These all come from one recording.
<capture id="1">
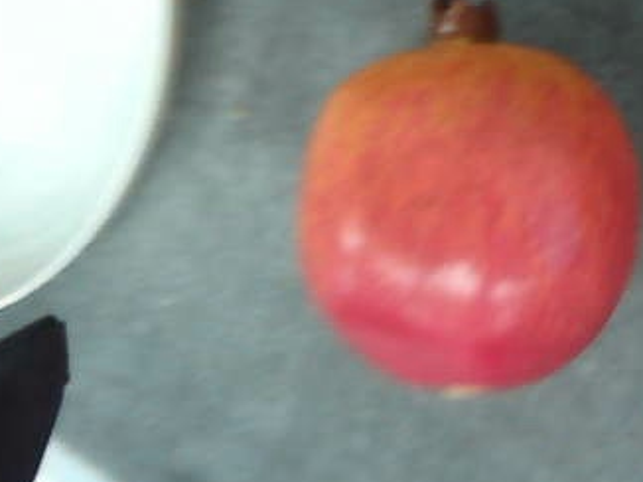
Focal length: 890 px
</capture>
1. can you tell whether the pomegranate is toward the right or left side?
Right
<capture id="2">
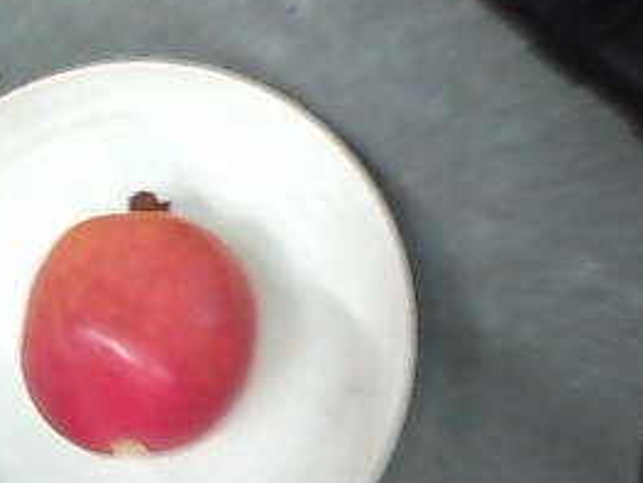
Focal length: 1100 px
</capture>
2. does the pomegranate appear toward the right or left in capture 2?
Left
